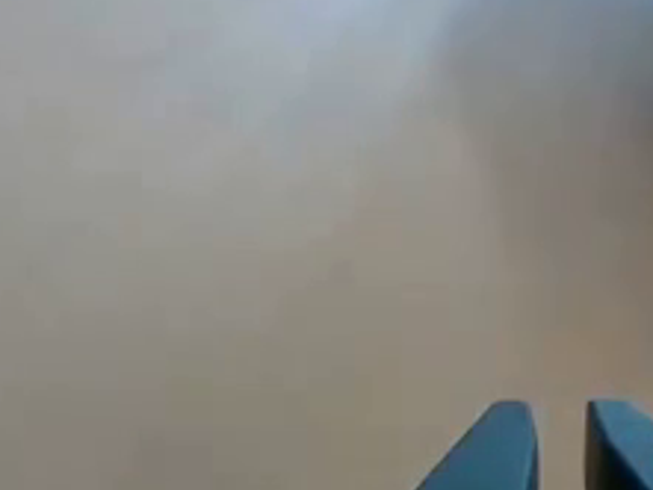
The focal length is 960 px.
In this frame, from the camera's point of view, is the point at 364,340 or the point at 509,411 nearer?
the point at 509,411

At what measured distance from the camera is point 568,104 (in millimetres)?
319

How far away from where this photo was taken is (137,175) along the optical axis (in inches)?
9.85

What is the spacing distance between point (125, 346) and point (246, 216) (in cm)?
4.9

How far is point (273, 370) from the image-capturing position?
22.8cm

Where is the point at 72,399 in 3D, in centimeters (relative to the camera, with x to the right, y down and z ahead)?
(-5.2, 3.3, 21.2)

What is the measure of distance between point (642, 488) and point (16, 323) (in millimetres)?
166

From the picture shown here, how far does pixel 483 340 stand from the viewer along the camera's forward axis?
25.1cm

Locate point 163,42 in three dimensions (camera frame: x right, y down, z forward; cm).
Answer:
(-4.3, -5.5, 27.9)

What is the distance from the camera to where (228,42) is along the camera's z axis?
0.942 feet

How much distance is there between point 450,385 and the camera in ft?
0.785

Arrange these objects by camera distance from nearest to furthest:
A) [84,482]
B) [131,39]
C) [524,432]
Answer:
[524,432]
[84,482]
[131,39]

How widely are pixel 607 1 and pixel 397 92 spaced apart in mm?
118

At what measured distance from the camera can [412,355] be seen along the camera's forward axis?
24.2 centimetres

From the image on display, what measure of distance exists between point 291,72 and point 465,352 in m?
0.098

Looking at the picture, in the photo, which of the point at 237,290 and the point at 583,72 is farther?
the point at 583,72

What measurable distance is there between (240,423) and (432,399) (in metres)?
0.048

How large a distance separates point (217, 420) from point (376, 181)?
0.287 ft

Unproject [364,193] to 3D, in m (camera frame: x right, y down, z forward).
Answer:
(0.012, -0.014, 0.269)

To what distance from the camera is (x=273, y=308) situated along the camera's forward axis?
238mm

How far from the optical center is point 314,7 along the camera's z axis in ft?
1.008

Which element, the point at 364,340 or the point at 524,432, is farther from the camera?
the point at 364,340

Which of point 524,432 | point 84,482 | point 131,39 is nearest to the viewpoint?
point 524,432
